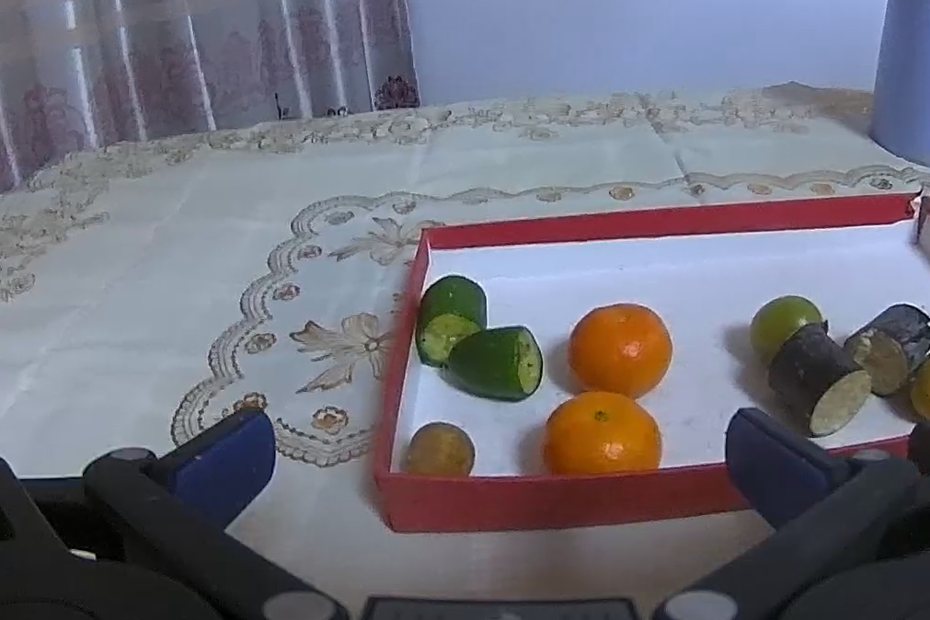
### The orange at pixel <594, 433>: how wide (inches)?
1.6 in or so.

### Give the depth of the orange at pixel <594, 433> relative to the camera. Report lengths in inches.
Around 9.1 in.

